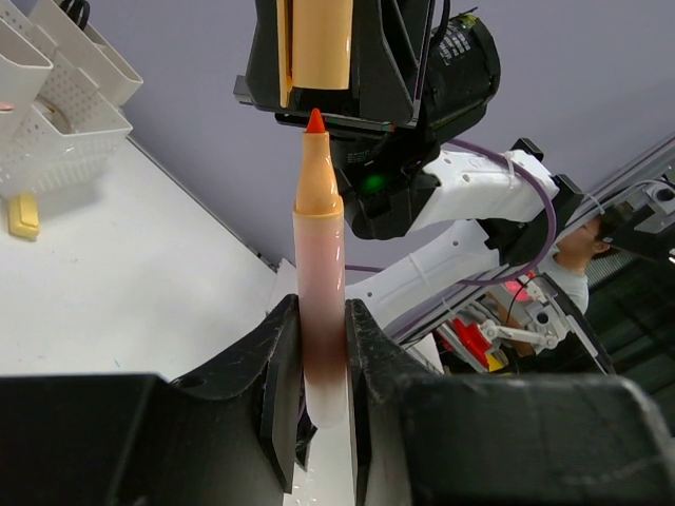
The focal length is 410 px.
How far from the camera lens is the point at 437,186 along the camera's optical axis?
338 mm

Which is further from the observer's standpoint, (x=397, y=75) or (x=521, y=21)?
(x=521, y=21)

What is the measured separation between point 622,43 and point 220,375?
809mm

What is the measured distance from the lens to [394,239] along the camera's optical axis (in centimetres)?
80.3

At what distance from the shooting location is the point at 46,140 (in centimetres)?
38.1

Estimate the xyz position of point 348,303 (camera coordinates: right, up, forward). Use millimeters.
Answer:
(3, -14, 133)

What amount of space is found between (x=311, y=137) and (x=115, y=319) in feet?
1.32

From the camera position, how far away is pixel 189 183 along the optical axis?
753 mm

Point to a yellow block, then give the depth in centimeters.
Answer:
(21, 216), 39.7 centimeters

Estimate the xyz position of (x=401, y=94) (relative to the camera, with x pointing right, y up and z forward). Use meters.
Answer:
(0.021, 0.058, 0.144)

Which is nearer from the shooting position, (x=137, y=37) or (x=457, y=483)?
(x=457, y=483)

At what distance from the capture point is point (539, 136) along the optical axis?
70.2cm

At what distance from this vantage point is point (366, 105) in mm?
148

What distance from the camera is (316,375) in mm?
130

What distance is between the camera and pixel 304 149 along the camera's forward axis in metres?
0.11

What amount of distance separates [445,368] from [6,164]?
1.53 meters

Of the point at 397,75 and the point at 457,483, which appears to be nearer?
the point at 457,483

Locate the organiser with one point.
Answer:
(47, 127)

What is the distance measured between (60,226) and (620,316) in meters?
4.48
